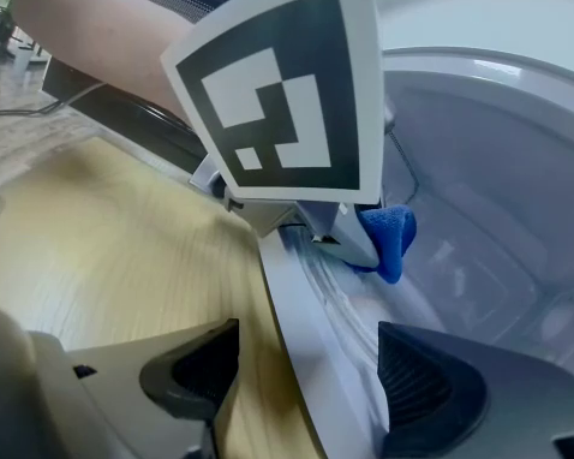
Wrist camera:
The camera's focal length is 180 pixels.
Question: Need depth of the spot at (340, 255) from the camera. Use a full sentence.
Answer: Measured from the camera, the spot at (340, 255) is 5.7 inches away.

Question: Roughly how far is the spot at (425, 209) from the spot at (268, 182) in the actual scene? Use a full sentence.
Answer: The spot at (425, 209) and the spot at (268, 182) are 13.7 inches apart.

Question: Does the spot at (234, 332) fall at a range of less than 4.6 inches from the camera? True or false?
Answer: true

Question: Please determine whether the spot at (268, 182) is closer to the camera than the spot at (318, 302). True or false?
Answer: true

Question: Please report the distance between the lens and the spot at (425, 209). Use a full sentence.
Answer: The z-distance from the camera to the spot at (425, 209) is 11.6 inches.

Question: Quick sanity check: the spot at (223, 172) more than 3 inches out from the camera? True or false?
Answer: true

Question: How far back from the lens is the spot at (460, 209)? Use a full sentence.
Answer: The distance from the camera to the spot at (460, 209) is 9.2 inches.

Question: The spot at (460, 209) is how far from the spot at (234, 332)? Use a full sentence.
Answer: Measured in 3D, the distance from the spot at (234, 332) to the spot at (460, 209) is 14.5 inches.

